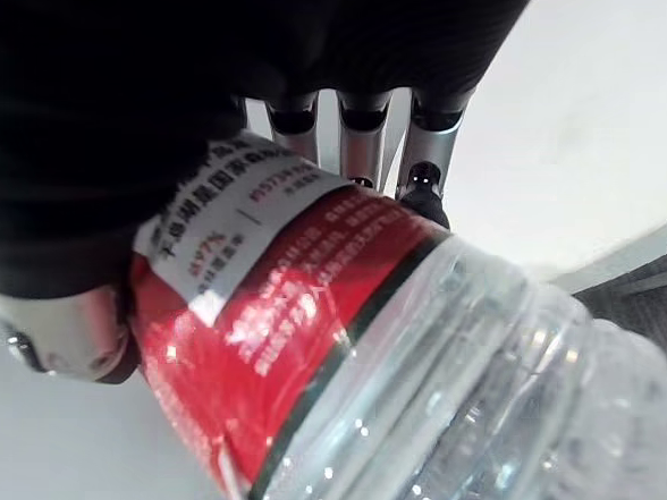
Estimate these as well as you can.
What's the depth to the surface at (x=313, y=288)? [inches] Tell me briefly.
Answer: The surface at (x=313, y=288) sits 2.5 inches from the camera.
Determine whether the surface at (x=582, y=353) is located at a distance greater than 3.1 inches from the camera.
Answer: No.
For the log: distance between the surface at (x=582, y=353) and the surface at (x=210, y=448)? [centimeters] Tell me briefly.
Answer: The surface at (x=582, y=353) and the surface at (x=210, y=448) sit about 6.9 centimeters from each other.
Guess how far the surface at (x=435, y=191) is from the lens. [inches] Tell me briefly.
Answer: Relative to the camera, the surface at (x=435, y=191) sits at a depth of 5.1 inches.
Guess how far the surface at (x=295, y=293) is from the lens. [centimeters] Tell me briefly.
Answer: In camera coordinates, the surface at (x=295, y=293) has a depth of 6.5 centimeters.
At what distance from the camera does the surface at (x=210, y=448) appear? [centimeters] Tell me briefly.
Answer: From where the picture was taken, the surface at (x=210, y=448) is about 6.1 centimeters away.
